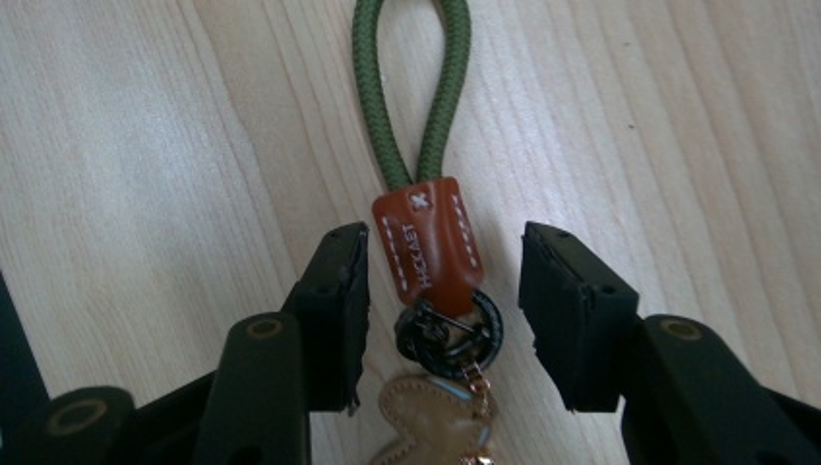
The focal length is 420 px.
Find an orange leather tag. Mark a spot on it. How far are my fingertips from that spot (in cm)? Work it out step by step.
Where the fingertips would meet: at (443, 256), depth ≈ 11.2 cm
Orange leather tag: at (426, 233), depth ≈ 11.5 cm
Ahead = object depth - fingertip depth = 11.5 - 11.2 = 0.3 cm
Right of the fingertips ≈ -0.4 cm
Down from the fingertips ≈ -0.6 cm
Straight-line distance = √(ahead² + right² + down²) = √(0.3² + (-0.4)² + (-0.6)²) = 0.8 cm
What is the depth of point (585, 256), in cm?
8.2
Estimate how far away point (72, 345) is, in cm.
13.3
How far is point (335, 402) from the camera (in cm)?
7.5
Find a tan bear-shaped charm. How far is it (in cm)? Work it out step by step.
Location: (426, 403)
Edges: (388, 420), (490, 420)
Size in pixels = 490 - 388 = 102 px
Physical size ≈ 3.1 cm
Depth = focal length · physical size / size in pixels = 420 · 3.1 / 102 = 12.8 cm
